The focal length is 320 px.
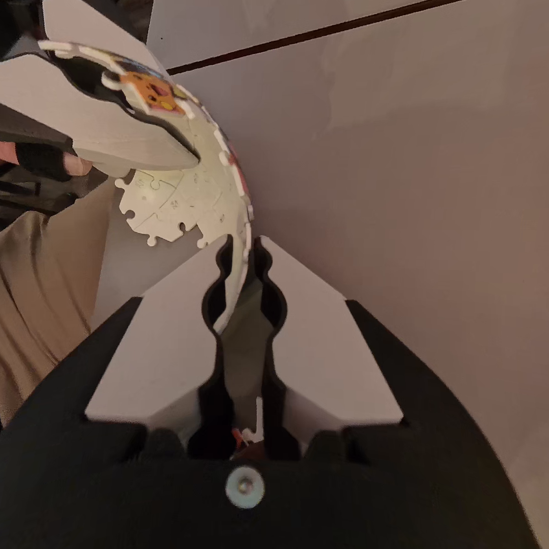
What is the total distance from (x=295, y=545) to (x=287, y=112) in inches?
6.71

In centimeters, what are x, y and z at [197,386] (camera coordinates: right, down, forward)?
(-1.7, 2.4, 6.8)

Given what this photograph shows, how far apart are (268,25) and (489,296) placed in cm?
18.9

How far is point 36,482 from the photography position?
50 millimetres

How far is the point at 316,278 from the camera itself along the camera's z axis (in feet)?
0.35

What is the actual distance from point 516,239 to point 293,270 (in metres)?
0.08

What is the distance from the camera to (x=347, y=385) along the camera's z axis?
0.07m

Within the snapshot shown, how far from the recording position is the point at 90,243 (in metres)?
0.34

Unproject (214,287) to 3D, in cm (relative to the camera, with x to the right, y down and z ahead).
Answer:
(-1.9, 0.4, 9.8)

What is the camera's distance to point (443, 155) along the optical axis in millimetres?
131

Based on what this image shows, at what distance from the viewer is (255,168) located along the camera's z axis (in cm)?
17.1

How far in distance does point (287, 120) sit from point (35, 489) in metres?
0.17

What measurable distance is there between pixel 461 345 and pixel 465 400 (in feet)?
0.06

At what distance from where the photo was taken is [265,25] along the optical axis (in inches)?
7.42

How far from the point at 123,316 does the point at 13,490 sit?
0.04 m

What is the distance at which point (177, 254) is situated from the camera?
0.633 ft

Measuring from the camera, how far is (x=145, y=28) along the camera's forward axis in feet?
4.25

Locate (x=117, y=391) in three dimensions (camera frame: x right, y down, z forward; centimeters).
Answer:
(-3.4, 2.5, 6.5)
